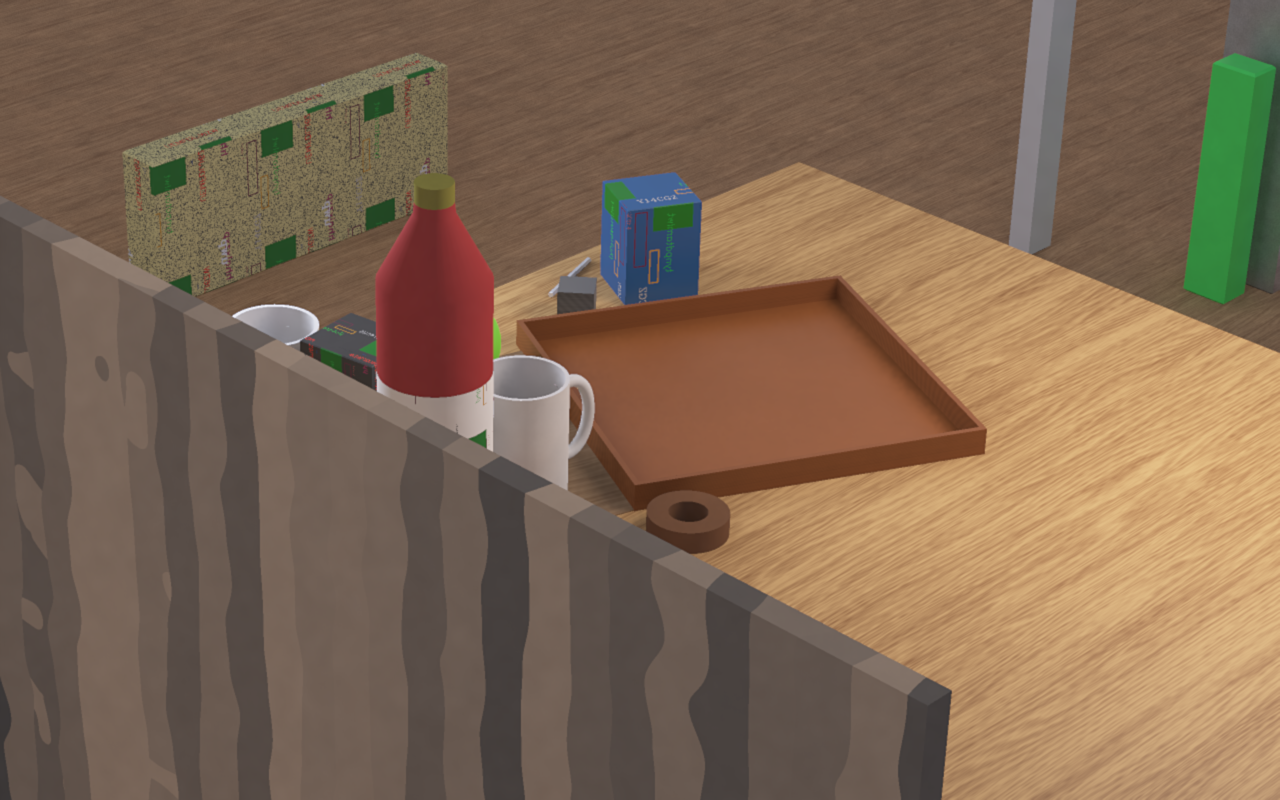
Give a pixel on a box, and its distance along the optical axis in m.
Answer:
[650, 238], 2.639 m

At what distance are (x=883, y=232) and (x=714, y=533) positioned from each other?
0.62 metres

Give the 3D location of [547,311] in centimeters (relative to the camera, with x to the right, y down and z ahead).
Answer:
(-8.4, -8.0, 264.9)

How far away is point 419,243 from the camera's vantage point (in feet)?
7.01

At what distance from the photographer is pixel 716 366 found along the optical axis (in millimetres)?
2558

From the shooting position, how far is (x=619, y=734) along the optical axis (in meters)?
1.70

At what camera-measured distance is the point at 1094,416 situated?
2.50 meters

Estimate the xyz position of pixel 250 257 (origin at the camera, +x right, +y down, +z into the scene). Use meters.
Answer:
(-0.599, -0.219, 4.497)

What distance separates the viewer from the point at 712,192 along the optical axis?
484.2cm

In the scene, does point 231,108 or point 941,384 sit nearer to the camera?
point 941,384

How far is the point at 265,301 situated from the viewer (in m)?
4.44

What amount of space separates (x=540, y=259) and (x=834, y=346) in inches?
80.09

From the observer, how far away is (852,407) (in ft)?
8.20

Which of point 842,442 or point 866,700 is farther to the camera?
point 842,442

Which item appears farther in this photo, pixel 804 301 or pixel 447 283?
pixel 804 301

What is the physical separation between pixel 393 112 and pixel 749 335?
2.10 m

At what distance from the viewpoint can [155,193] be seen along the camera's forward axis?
4309mm

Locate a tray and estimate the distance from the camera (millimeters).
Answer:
[751,390], 2521 millimeters

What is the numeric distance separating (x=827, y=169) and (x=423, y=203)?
285.9cm
